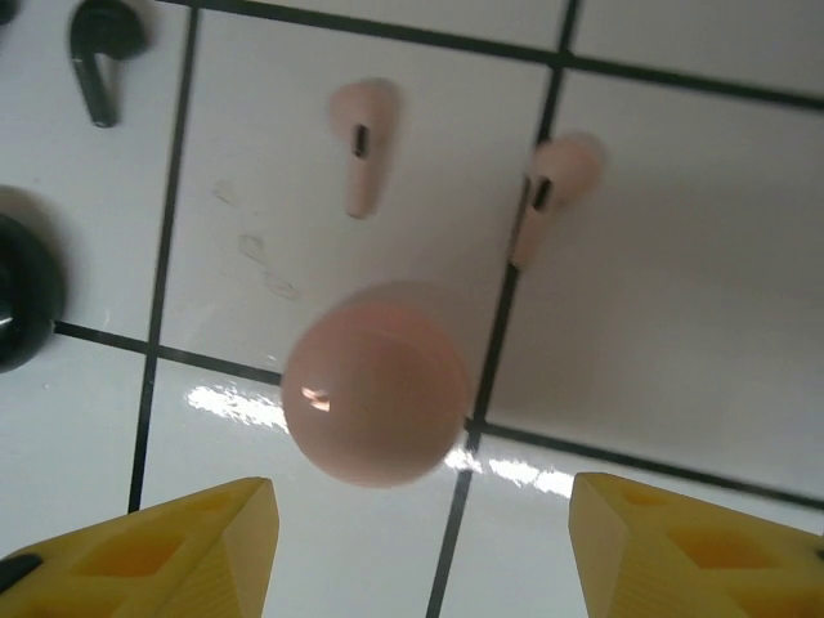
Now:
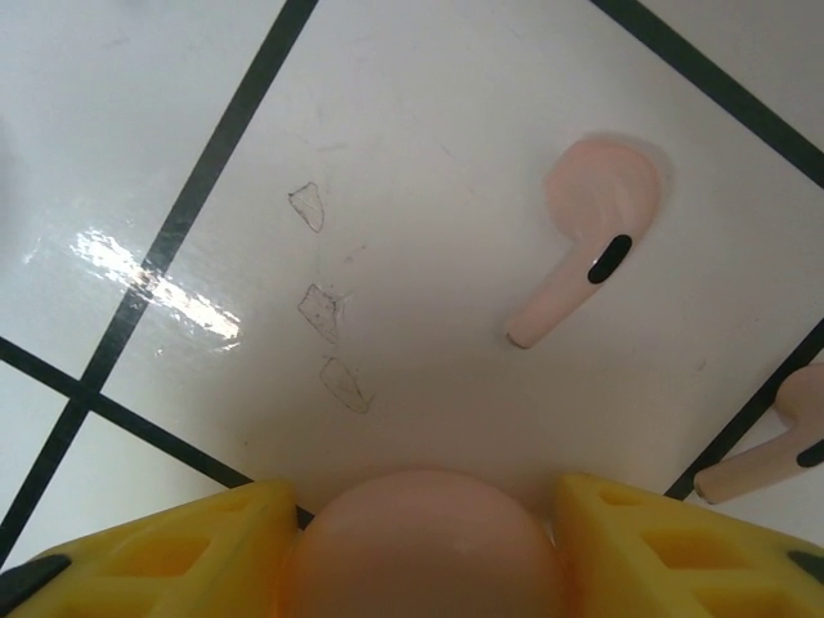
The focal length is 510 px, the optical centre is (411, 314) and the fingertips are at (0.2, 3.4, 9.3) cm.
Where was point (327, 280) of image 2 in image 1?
[249, 229]
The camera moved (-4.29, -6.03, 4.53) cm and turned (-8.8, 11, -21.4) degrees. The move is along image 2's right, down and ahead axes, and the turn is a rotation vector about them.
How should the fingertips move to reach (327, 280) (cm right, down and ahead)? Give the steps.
In image 1: (249, 229)
Lens distortion: small
Without the rotation = (249, 229) rotated by (8.8, -11, 21.4) degrees = (189, 56)
Disparity in y = 56 − 280 = -224 px
Pixels from centre = 56 − 314 = -258 px
Depth = (focal length × move down − pixels from centre × move ahead) ÷ disparity = (510 × (-6.03) − (-258) × 4.53) ÷ (-224) = (-3075.3 − (-1168.74)) ÷ (-224) = -1906.56 ÷ (-224) = 8.5 cm
Right of the camera = (x − centre x) × depth ÷ focal length = (327 − 411) × 8.5 ÷ 510 = -1.4 cm
Down from the camera = (y − centre y) × depth ÷ focal length = (280 − 314) × 8.5 ÷ 510 = -0.6 cm
From the fingertips = (right, down, depth) − fingertips = (-1.4, -0.6, 8.5) − (0.2, 3.4, 9.3) = (-1.6, -4.0, -0.8) cm
If I closed now, would that point be between the fingertips? no
